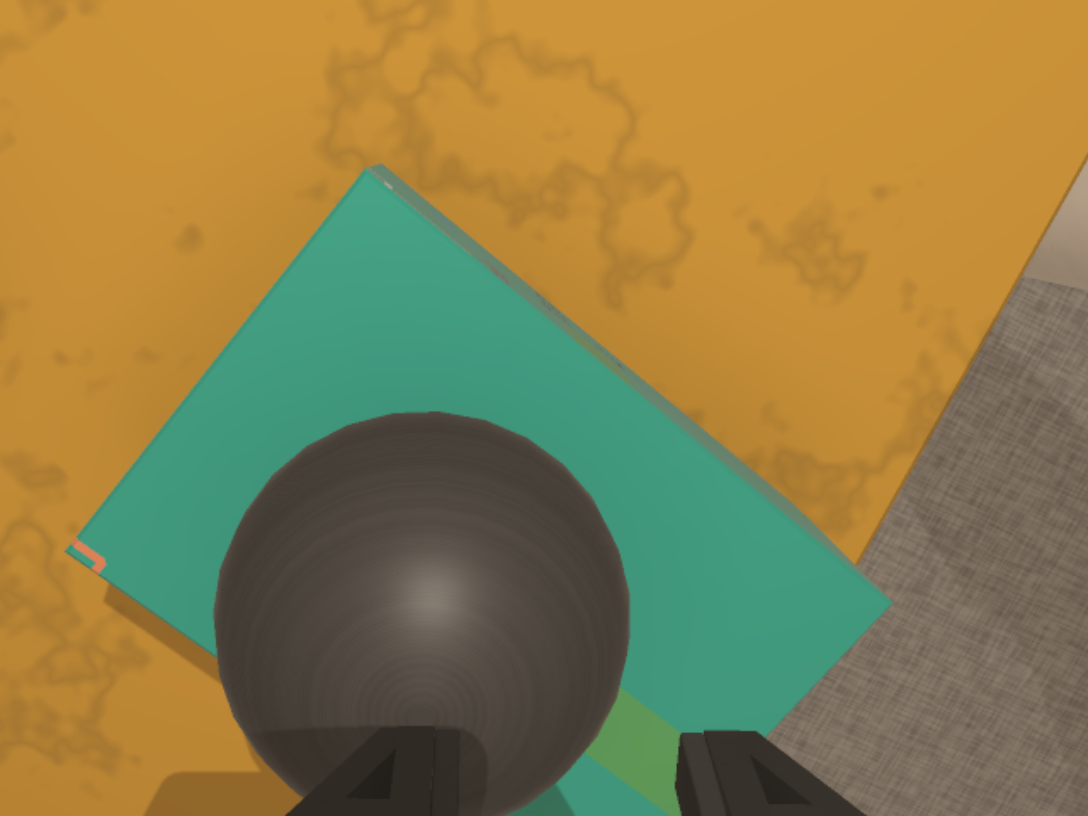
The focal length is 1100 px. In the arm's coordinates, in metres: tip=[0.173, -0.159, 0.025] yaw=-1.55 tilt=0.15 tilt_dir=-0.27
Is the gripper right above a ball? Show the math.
Ball: pixel (424, 606)
Spot straight below the gripper: (527, 570)
Offset right in the picture ~ -0.014 m
Offset up in the picture ~ -0.003 m
Picture right, in the arm's axes = (cos(yaw), sin(yaw)) = (cos(-1.55), sin(-1.55)) = (0.021, -1.000)
Picture up, in the arm's axes = (-sin(yaw), cos(yaw)) = (1.000, 0.021)
Move = offset right * picture right + offset up * picture up = -0.014 * (0.021, -1.000) + (-0.003) * (1.000, 0.021) = (-0.003, 0.014) m
Target = tip + move = (0.173, -0.159) + (-0.003, 0.014) = (0.170, -0.145) m
Distance to move = sqrt((-0.003)**2 + 0.014**2) = 0.014 m
Lined up (within 0.02 m)? 0.014 < 0.02, so yes
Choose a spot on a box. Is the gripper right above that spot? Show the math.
Box: pixel (497, 357)
Spot straight below the gripper: (527, 570)
Offset right in the picture ~ -0.002 m
Offset up in the picture ~ 0.019 m
Picture right, in the arm's axes = (cos(yaw), sin(yaw)) = (cos(-1.55), sin(-1.55)) = (0.021, -1.000)
Picture up, in the arm's axes = (-sin(yaw), cos(yaw)) = (1.000, 0.021)
Move = offset right * picture right + offset up * picture up = -0.002 * (0.021, -1.000) + 0.019 * (1.000, 0.021) = (0.019, 0.002) m
Target = tip + move = (0.173, -0.159) + (0.019, 0.002) = (0.192, -0.157) m
Distance to move = sqrt(0.019**2 + 0.002**2) = 0.019 m
Lined up (within 0.02 m)? 0.019 < 0.02, so yes
